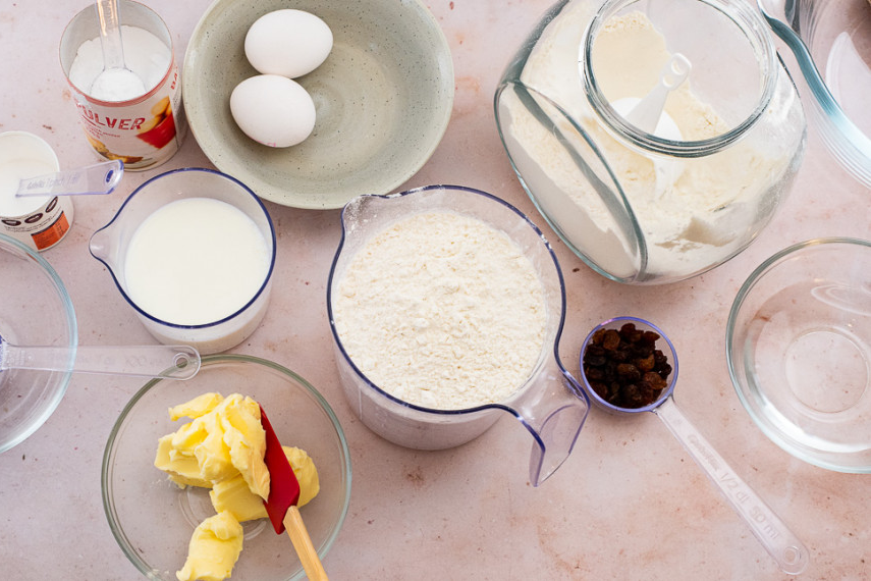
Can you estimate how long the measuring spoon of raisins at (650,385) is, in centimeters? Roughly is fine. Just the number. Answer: 19
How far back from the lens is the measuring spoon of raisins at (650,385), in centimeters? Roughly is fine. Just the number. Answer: 67
